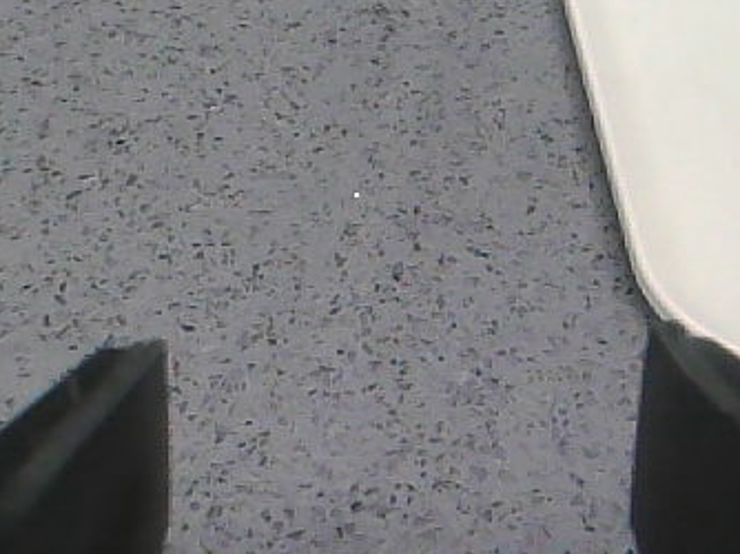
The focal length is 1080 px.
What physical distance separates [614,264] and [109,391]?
0.211 m

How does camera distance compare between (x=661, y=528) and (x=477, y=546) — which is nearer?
(x=661, y=528)

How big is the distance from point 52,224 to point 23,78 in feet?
0.175

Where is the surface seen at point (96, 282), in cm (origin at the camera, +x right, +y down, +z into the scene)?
(-6.8, 0.1, 27.5)

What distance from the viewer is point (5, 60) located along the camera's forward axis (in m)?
0.313

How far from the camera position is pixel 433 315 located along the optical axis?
0.916ft

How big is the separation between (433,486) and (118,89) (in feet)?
0.476

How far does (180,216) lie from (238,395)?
0.180 ft

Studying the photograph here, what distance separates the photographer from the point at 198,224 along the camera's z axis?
0.944 ft

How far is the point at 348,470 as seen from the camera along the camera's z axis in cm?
25.4

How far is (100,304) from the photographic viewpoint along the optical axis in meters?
0.272

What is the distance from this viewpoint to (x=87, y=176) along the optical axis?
29.4 centimetres

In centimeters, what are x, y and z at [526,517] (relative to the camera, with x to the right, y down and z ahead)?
(3.5, 5.4, 25.2)

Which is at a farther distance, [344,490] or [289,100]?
[289,100]

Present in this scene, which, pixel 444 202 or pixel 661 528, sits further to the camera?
pixel 444 202

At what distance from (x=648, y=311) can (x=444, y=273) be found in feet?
0.178

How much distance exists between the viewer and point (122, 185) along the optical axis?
293mm

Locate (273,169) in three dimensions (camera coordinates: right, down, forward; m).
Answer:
(-0.027, -0.030, 0.301)

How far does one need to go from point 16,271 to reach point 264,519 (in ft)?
0.293

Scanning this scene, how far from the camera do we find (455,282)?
0.285 metres

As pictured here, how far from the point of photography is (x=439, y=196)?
301 millimetres

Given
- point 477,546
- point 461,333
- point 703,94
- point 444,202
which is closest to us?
point 477,546

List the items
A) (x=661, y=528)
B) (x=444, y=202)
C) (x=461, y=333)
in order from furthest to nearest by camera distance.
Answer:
(x=444, y=202) → (x=461, y=333) → (x=661, y=528)
